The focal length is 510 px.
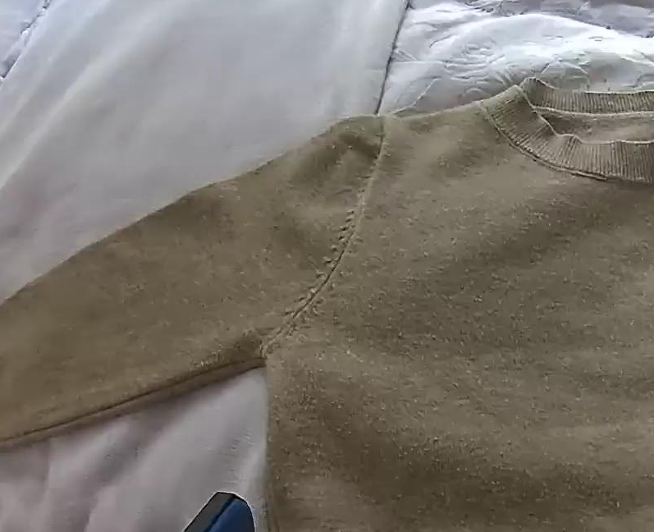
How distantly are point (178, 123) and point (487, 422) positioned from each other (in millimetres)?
337

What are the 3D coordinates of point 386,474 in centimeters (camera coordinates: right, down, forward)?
(2.8, 10.7, 24.4)

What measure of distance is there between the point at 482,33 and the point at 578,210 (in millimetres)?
194

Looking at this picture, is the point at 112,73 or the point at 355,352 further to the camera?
the point at 112,73

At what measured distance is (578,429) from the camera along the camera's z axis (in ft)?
0.753

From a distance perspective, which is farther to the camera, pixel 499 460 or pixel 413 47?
pixel 413 47

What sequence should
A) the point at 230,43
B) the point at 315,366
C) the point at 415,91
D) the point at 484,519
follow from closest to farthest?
the point at 484,519 < the point at 315,366 < the point at 415,91 < the point at 230,43

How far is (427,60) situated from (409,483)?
31.8 cm

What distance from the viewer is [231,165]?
1.222 feet

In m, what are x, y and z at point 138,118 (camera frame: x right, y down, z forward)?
(-0.176, -0.135, 0.426)

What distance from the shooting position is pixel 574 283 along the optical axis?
0.879ft

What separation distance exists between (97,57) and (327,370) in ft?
1.539

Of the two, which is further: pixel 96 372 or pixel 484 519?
pixel 96 372

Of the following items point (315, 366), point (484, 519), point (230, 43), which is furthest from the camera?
point (230, 43)

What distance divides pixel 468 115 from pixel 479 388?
194 mm

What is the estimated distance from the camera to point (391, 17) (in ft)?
1.391

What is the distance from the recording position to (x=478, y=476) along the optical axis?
232 millimetres

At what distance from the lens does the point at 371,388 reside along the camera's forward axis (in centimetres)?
26.7

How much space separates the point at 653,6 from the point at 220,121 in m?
0.396

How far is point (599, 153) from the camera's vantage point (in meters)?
0.295

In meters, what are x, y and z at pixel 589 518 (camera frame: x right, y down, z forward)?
(0.128, 0.126, 0.205)

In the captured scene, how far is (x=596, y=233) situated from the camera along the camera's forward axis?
27.8 centimetres

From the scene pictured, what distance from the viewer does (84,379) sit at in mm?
320
